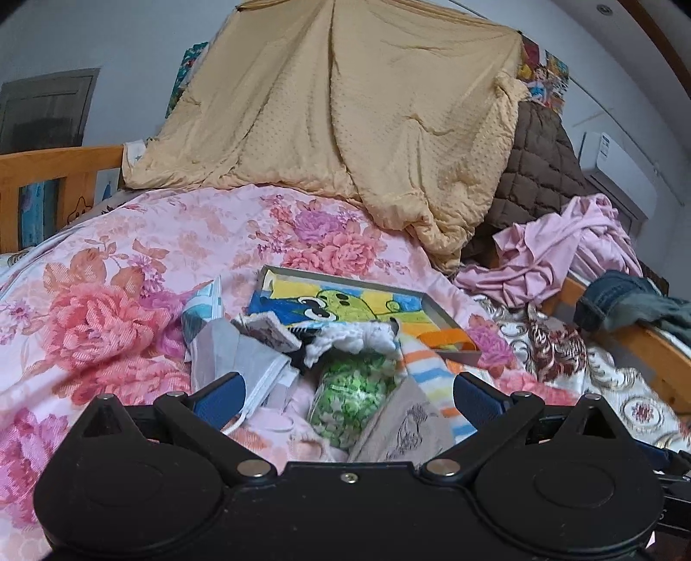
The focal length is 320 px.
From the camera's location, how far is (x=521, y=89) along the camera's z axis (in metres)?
0.85

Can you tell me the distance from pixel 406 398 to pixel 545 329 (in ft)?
1.41

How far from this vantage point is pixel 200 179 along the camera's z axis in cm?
76.6

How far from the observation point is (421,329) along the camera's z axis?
604 millimetres

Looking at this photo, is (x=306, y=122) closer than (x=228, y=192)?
No

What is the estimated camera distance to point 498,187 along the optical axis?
0.89 metres

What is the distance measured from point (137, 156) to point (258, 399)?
0.75 meters

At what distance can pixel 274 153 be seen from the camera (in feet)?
2.86

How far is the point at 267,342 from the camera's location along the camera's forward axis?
0.34 meters

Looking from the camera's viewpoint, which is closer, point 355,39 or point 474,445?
point 474,445

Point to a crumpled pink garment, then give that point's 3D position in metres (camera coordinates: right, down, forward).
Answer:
(562, 246), at (0.526, -0.129, 0.671)

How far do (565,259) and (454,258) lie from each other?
34.5 centimetres

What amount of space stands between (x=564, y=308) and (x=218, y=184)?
0.94 meters

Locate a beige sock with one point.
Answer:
(406, 427)

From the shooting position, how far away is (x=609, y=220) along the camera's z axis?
69.2cm

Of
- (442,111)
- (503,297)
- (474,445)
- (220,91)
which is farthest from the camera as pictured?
(442,111)

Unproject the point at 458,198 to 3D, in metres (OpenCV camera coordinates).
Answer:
(0.328, -0.302, 0.905)

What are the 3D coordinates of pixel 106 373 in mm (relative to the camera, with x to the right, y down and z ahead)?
(-224, 69, 230)

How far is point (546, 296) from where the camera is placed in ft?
2.20

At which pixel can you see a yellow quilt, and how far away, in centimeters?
[337,121], 96.6 centimeters

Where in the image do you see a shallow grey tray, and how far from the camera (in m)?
(436,309), 0.651 m

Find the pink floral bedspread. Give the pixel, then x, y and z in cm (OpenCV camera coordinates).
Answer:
(108,268), at (-29.4, -3.7, 31.3)

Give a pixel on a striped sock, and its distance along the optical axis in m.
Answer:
(432, 376), 0.320 m
